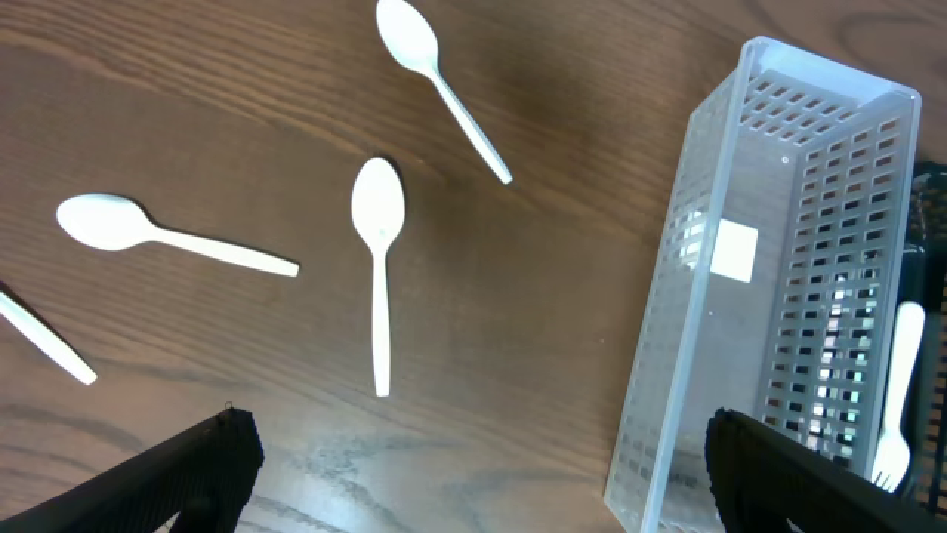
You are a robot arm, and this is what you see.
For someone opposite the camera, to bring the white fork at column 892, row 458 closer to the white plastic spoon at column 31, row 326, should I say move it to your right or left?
right
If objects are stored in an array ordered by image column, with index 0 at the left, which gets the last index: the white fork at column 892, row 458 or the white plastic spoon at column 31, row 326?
the white fork
